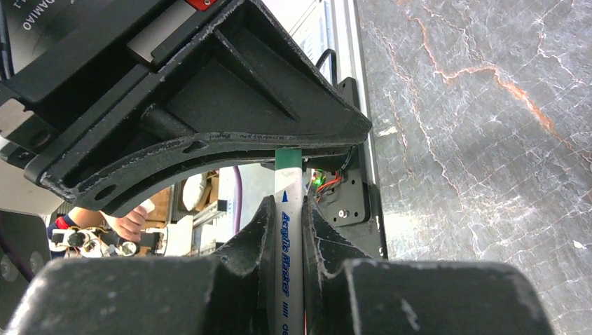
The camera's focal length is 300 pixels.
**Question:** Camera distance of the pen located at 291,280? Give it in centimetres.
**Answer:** 11.2 centimetres

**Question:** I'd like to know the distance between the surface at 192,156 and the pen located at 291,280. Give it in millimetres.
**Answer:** 61 millimetres

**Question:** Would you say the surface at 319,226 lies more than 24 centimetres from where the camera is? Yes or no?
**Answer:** No

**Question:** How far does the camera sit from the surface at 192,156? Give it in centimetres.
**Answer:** 11.8 centimetres

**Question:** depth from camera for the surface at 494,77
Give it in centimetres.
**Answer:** 25.6 centimetres

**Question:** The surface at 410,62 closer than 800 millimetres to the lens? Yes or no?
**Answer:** Yes

